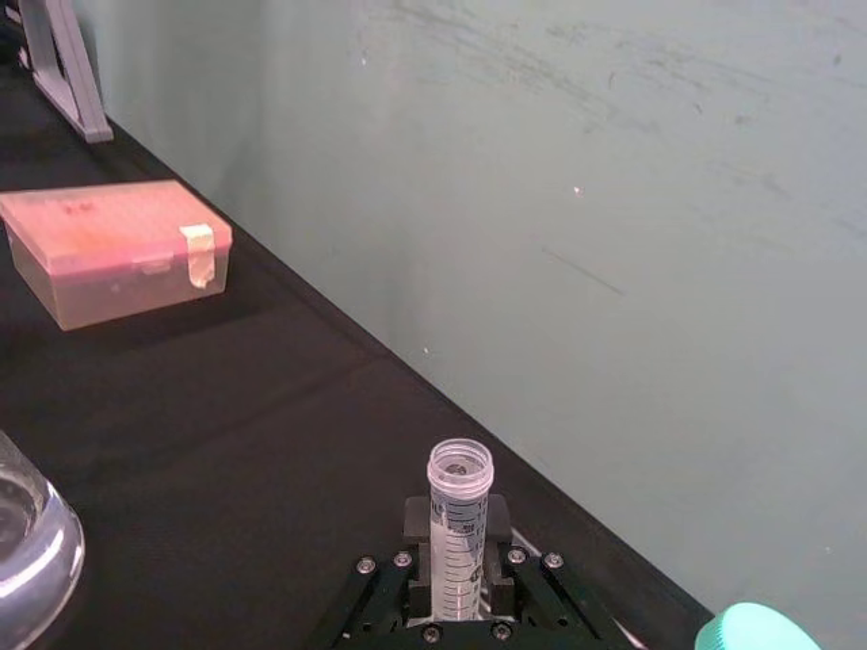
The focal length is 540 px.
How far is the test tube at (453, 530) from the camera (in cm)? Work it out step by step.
Physical size ≈ 1.5 cm
Endpoints: (430, 530), (485, 530)
Size in the image = 485 - 430 = 55 px
Depth = focal length * physical size / size in the image = 540 * 1.5 / 55 = 14.7 cm
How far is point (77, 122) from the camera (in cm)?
54.5
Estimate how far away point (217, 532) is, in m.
0.256
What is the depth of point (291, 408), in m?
0.332
